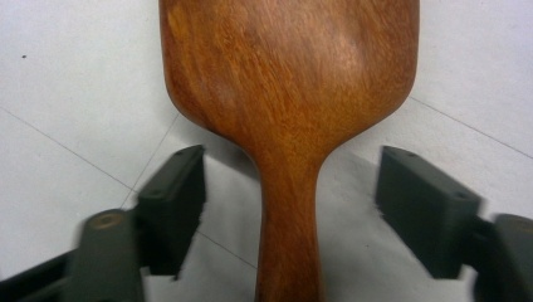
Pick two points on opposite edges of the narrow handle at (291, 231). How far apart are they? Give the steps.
Real size ≈ 1.5 cm
Endpoints: (262, 231), (316, 231)
Size in the image = 316 − 262 = 54 px
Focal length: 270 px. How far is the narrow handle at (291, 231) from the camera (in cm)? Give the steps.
Depth = focal length × real size ÷ size in the image = 270 × 1.5 ÷ 54 = 7.5 cm
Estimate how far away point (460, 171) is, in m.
0.111
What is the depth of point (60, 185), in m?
0.120
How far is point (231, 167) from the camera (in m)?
0.117
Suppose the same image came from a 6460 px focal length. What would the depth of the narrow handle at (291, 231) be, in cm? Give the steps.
Depth = focal length × real size ÷ size in the image = 6460 × 1.5 ÷ 54 = 179.4 cm
